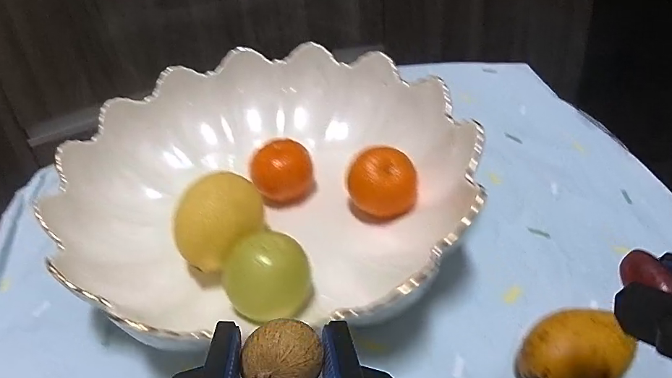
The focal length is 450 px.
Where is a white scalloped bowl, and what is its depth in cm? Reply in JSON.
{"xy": [113, 165], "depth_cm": 32.3}
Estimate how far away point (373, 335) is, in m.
0.237
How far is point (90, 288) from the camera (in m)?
0.219
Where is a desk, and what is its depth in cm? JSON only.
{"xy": [539, 136], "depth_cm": 34.1}
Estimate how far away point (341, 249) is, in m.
0.279
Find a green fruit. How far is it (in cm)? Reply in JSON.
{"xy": [266, 275], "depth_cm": 22.3}
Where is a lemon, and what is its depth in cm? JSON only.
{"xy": [218, 219], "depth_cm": 24.7}
